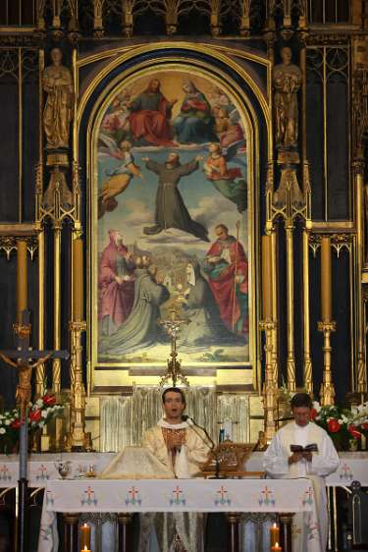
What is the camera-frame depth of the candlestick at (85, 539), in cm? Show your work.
Edges: (85, 522), (85, 551)
Actual size across the line of sight ≈ 24.4 cm
Apparent size = 551 − 522 = 29 px
Focal length ≈ 1360 px
Depth = focal length × actual size / apparent size = 1360 × 24.4 / 29 = 1144.3 cm
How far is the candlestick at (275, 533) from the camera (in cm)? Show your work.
Edges: (273, 522), (276, 548)
Actual size across the line of sight ≈ 22.1 cm
Apparent size = √((276 − 273)² + (548 − 522)²) = 26 px
Depth = focal length × actual size / apparent size = 1360 × 22.1 / 26 = 1156.0 cm
